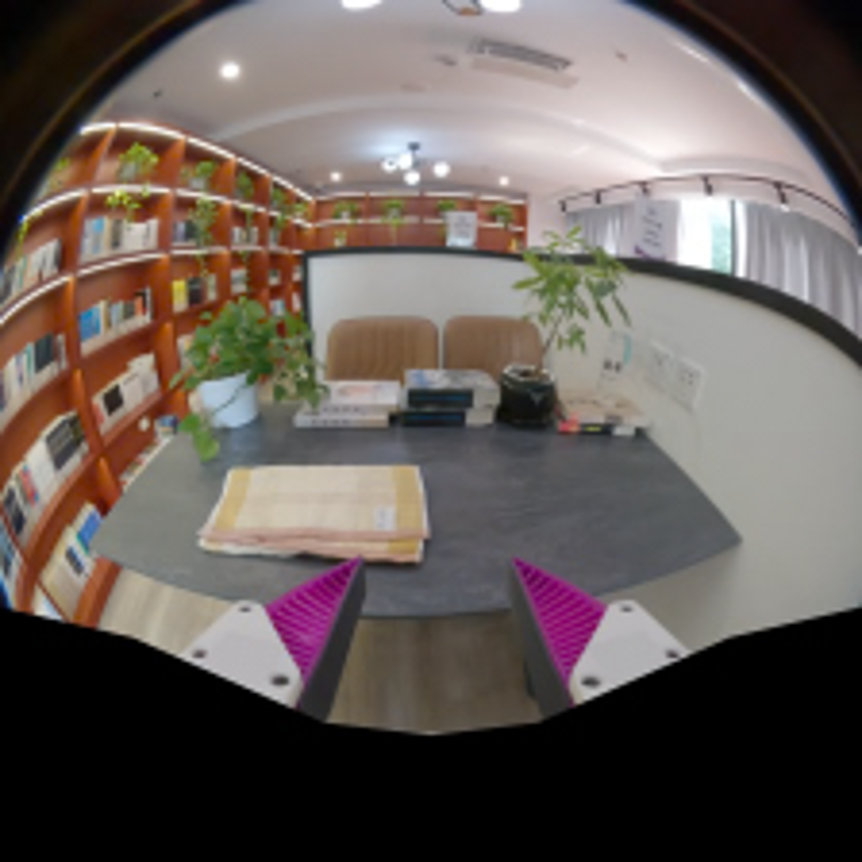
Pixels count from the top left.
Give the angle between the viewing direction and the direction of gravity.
62 degrees.
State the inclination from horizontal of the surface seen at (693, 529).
0 degrees.
